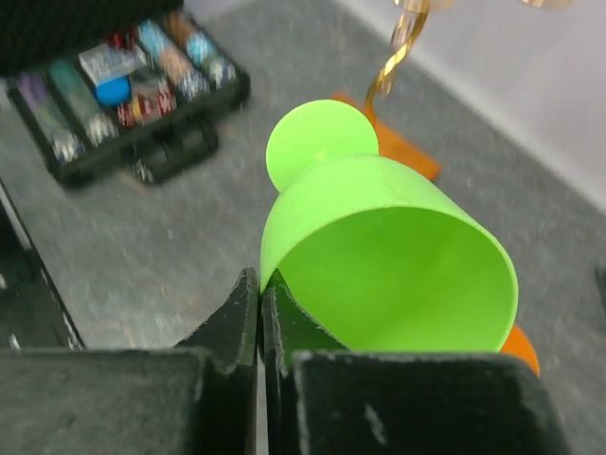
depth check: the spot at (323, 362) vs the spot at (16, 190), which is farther the spot at (16, 190)
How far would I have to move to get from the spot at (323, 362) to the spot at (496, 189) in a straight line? 68.2cm
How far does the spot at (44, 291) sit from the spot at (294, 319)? 52.6cm
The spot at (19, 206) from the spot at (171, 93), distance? 27.8cm
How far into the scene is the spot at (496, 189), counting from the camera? 64.8cm
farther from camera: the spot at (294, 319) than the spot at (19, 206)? no
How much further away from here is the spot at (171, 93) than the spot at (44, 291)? 11.3cm
